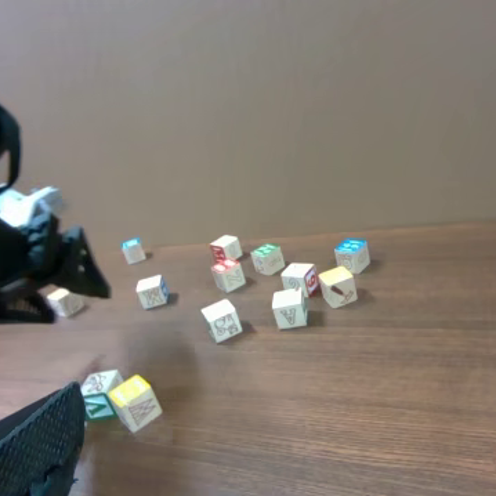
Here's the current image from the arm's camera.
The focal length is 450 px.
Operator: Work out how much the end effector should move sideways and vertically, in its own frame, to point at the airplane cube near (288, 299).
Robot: Left: 15 mm, then down: 166 mm.
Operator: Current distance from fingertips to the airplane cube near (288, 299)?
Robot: 362 mm.
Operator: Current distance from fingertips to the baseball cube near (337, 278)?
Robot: 381 mm.
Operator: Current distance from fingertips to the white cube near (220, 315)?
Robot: 372 mm.
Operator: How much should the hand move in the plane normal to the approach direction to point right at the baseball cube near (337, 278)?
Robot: Right: 36 mm, then down: 155 mm.
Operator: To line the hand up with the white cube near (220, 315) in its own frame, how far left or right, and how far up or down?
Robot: Left: 84 mm, then down: 181 mm.
